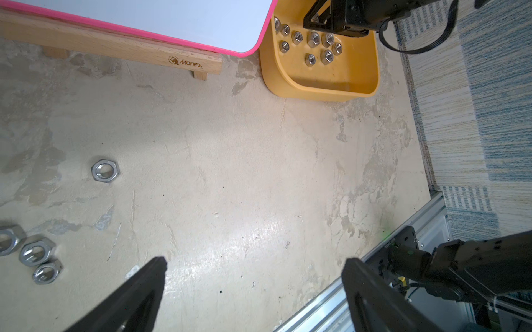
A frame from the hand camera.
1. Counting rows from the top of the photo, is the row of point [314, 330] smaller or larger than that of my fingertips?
Larger
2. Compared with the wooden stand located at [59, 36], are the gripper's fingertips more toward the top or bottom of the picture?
Bottom
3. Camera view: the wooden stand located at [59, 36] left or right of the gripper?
Left
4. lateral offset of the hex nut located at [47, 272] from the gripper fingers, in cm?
21.3cm to the left
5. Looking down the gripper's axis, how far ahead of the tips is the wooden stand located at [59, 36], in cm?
13.2cm
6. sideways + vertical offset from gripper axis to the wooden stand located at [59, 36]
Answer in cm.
17.6cm to the left; 10.7cm up
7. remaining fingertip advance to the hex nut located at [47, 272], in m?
0.057m
